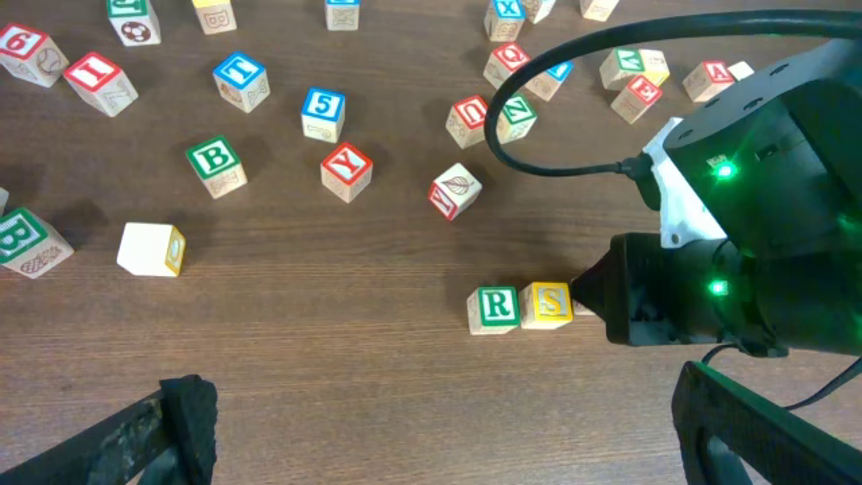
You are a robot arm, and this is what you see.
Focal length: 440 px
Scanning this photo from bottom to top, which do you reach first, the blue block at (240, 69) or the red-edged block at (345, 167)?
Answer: The red-edged block
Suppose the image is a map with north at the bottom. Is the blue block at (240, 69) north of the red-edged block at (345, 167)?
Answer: No
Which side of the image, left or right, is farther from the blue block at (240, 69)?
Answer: Right
